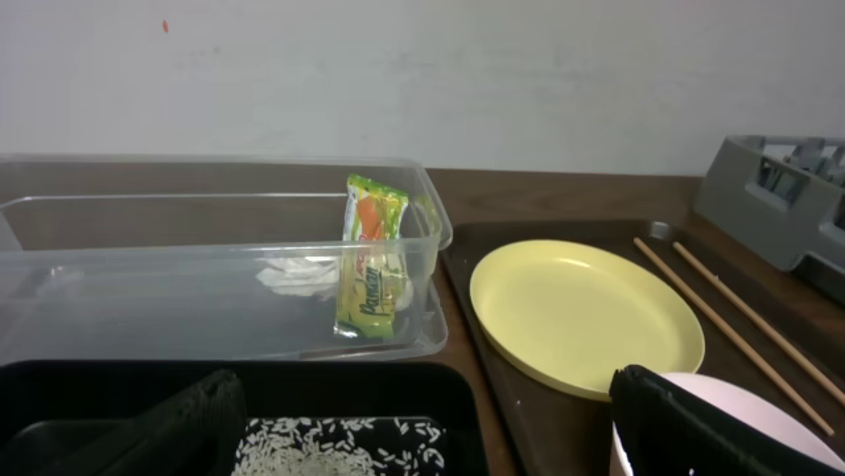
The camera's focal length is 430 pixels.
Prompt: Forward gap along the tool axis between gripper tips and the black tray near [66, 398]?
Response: 0.105 meters

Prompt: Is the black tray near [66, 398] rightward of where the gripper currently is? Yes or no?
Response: no

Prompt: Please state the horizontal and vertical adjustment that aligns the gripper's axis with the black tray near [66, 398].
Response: 0.203 meters left and 0.115 meters down

